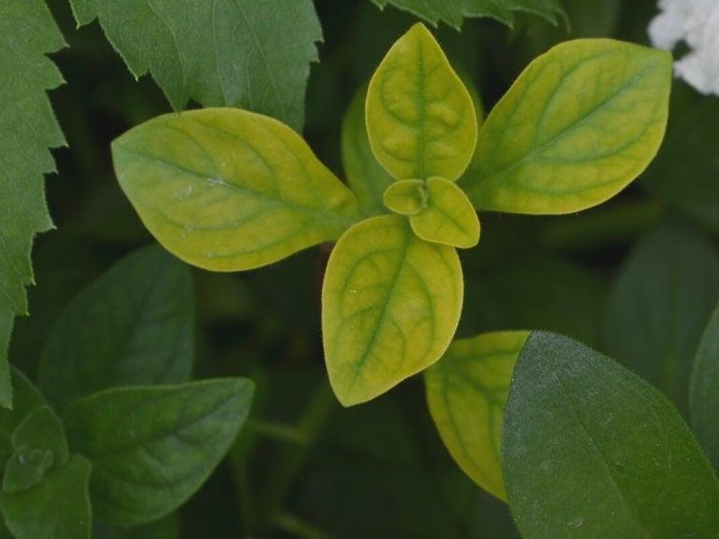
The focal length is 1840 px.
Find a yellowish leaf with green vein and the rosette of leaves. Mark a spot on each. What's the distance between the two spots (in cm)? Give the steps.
Yellowish leaf with green vein: pixel (228, 187), depth ≈ 24.0 cm
Rosette of leaves: pixel (398, 185), depth ≈ 24.2 cm
Gap across the image ≈ 2.2 cm
Depth gap = 24.2 - 24.0 = 0.2 cm
Distance = √(gap across the image² + depth gap²) = √(2.2² + 0.2²) = 2.2 cm
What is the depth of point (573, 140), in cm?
24.4
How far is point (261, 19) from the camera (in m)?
0.255
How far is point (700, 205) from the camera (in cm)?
31.6
